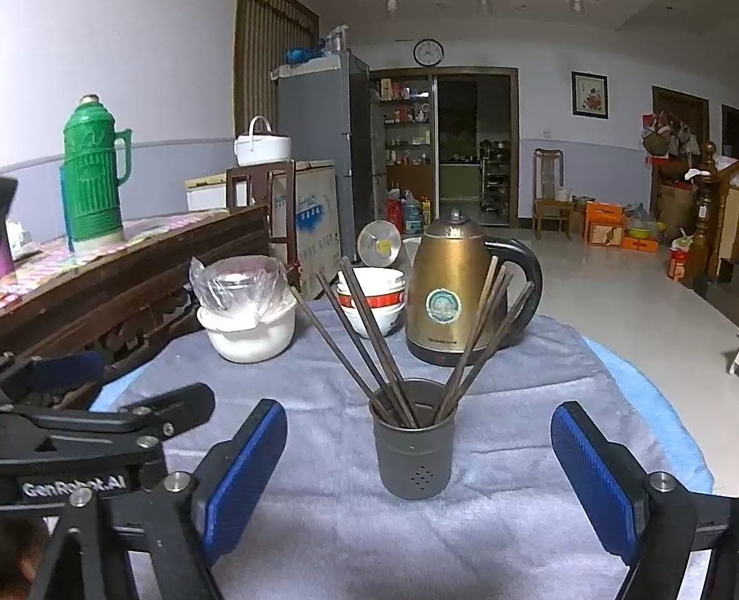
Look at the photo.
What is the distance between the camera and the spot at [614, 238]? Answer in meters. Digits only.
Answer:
3.46
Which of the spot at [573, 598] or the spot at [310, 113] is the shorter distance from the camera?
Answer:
spot at [573, 598]
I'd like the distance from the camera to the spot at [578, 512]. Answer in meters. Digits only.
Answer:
0.28
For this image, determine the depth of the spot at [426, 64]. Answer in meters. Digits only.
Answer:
3.96
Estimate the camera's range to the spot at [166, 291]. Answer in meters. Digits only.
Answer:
0.70
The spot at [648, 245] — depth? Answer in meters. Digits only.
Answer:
3.29
